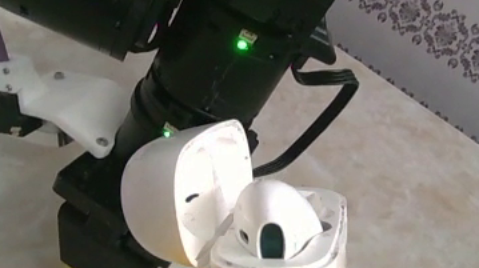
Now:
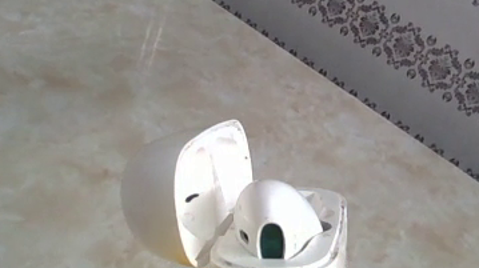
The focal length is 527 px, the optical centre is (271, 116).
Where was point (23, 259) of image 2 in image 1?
[25, 201]
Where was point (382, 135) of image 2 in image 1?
[387, 99]
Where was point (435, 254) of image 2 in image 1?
[441, 213]
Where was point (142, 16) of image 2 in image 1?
out of view
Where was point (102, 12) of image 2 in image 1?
out of view
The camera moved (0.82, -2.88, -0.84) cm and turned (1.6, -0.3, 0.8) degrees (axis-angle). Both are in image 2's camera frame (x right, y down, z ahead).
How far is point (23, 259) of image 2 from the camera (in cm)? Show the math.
Match in image 1: (25, 201)
Lens distortion: small
With the camera's turn undone = (25, 201) rotated by (-1.6, 0.3, -0.8) degrees = (28, 219)
Parallax in y = 219 − 259 = -40 px
Pixels from centre = 219 − 116 = 103 px
Depth = (focal length × move down − pixels from centre × move ahead) / parallax = (527 × (-2.88) − 103 × (-0.84)) / (-40) = (-1517.76 − (-86.52)) / (-40) = -1431.24 / (-40) = 35.8 cm
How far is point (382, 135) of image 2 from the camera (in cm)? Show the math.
Match in image 1: (387, 99)
Lens distortion: small
With the camera's turn undone = (387, 99) rotated by (-1.6, 0.3, -0.8) degrees = (390, 112)
Parallax in y = 112 − 135 = -23 px
Pixels from centre = 112 − 116 = -4 px
Depth = (focal length × move down − pixels from centre × move ahead) / parallax = (527 × (-2.88) − (-4) × (-0.84)) / (-23) = (-1517.76 − 3.36) / (-23) = -1521.12 / (-23) = 66.1 cm
